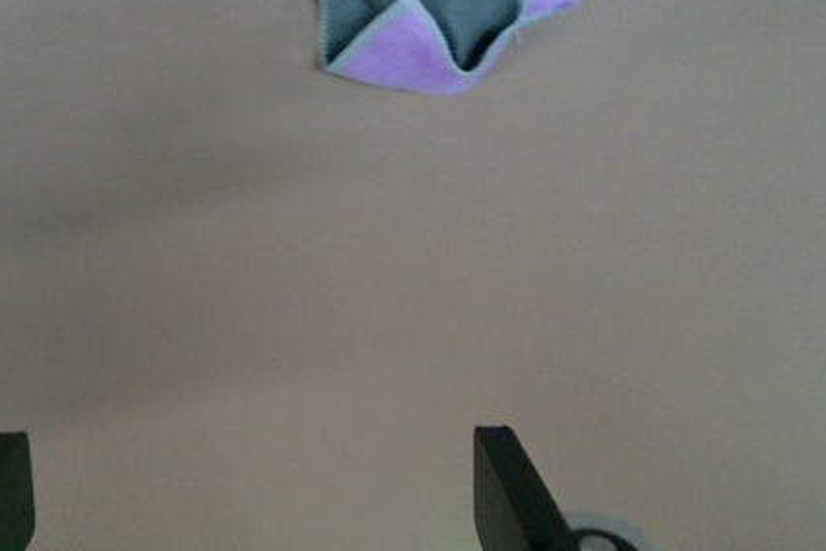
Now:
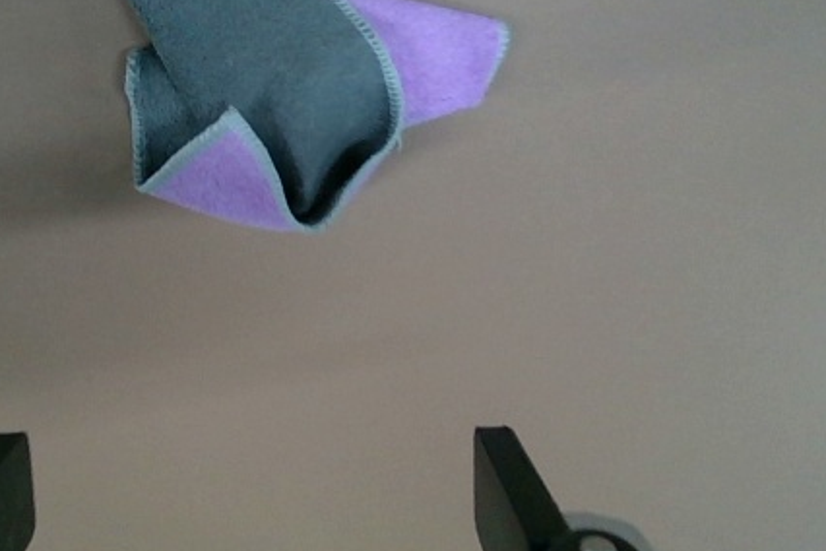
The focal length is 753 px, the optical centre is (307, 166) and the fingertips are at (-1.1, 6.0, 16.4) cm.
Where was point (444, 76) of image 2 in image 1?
out of view
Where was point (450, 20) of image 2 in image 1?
out of view
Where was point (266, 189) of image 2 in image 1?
[434, 48]
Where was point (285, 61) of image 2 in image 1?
out of view
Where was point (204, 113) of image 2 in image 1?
[383, 1]
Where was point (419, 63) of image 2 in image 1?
out of view
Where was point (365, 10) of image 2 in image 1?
out of view
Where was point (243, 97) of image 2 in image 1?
out of view
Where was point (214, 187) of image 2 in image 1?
[390, 56]
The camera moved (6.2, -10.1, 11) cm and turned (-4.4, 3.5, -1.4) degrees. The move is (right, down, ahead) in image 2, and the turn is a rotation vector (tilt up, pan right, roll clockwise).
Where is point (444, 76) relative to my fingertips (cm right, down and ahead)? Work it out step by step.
Match in image 1: out of view, so can't triangulate
Depth by eye ≈ 32.4 cm
Right of the camera = (x - centre x) * depth / focal length = (444 - 307) * 32.4 / 753 = 5.9 cm
Down from the camera = (y - centre y) * depth / focal length = (76 - 166) * 32.4 / 753 = -3.9 cm
From the fingertips = (right, down, depth) - fingertips = (5.9, -3.9, 32.4) - (-1.1, 6.0, 16.4) = (7.0, -9.9, 16.0) cm
Is that point where the fingertips would close? no
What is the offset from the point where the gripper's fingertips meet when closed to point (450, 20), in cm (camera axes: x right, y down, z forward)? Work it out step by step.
Match in image 1: out of view, so can't triangulate
Depth by eye ≈ 32.4 cm
Right of the camera = (x - centre x) * depth / focal length = (450 - 307) * 32.4 / 753 = 6.2 cm
Down from the camera = (y - centre y) * depth / focal length = (20 - 166) * 32.4 / 753 = -6.3 cm
From the fingertips = (right, down, depth) - fingertips = (6.2, -6.3, 32.4) - (-1.1, 6.0, 16.4) = (7.3, -12.3, 16.0) cm
Is that point where the fingertips would close? no
